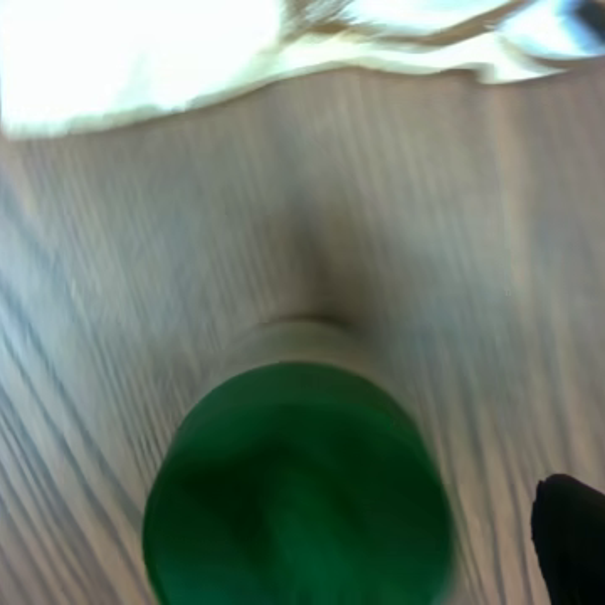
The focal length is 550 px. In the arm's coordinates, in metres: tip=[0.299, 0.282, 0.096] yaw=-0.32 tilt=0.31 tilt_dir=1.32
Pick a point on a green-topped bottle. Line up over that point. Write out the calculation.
Green-topped bottle: at (294, 473)
Spot straight below the gripper: (274, 479)
Gap right in the picture ≈ 0.004 m
Gap up in the picture ≈ 0.001 m
Picture right, in the arm's axes = (cos(yaw), sin(yaw)) = (cos(-0.32), sin(-0.32)) = (0.949, -0.315)
Picture up, in the arm's axes = (-sin(yaw), cos(yaw)) = (0.315, 0.949)
Move = gap right × picture right + gap up × picture up = 0.004 × (0.949, -0.315) + 0.001 × (0.315, 0.949) = (0.004, 0.000) m
Target = tip + move = (0.299, 0.282) + (0.004, 0.000) = (0.303, 0.282) m
Length of the move = √(0.004² + 0.000²) = 0.004 m
Already lined up (within 0.02 m)? 0.004 < 0.02, so yes
